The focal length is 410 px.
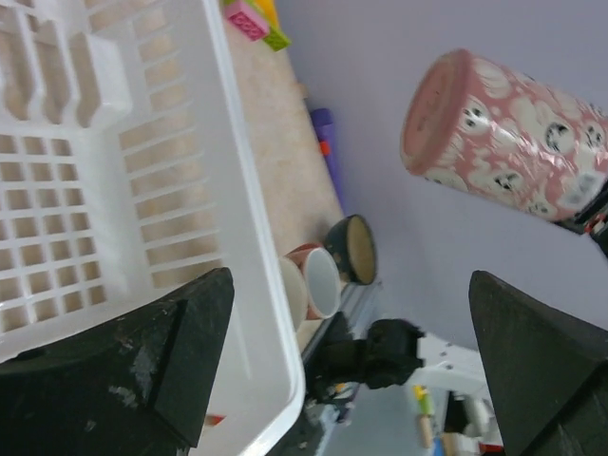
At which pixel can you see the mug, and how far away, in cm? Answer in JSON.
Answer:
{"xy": [508, 133], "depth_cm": 22.6}

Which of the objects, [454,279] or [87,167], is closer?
[87,167]

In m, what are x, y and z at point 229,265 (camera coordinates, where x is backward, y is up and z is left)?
(-0.328, -0.029, 0.057)

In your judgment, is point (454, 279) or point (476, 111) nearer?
point (476, 111)

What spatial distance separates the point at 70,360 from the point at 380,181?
792mm

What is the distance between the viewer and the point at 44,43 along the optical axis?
13.44 inches

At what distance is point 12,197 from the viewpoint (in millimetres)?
307

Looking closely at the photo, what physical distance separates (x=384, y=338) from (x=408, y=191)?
0.36 metres

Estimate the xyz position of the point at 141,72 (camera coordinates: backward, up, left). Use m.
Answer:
(-0.344, 0.125, 0.130)

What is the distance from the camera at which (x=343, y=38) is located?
752 millimetres

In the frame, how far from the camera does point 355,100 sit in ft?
2.58

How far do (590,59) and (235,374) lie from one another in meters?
0.69

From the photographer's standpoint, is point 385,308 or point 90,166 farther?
point 385,308

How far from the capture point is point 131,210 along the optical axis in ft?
1.20

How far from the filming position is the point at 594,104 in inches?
24.48

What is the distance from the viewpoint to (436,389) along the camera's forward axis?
1.08 m

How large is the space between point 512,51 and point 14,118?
67.7 centimetres

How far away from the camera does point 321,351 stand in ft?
2.02
